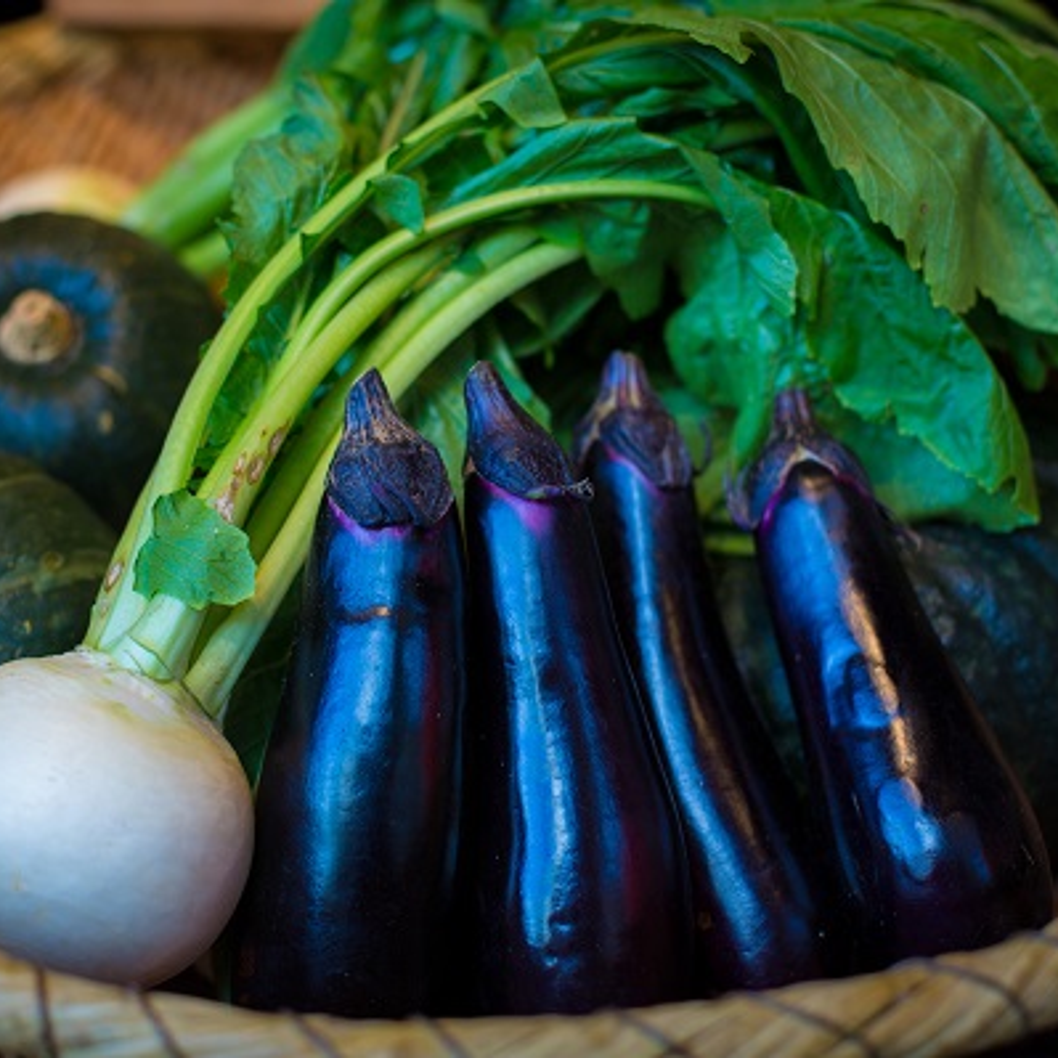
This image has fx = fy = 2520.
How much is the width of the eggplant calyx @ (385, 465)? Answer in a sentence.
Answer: The true width of the eggplant calyx @ (385, 465) is 3.6 centimeters.
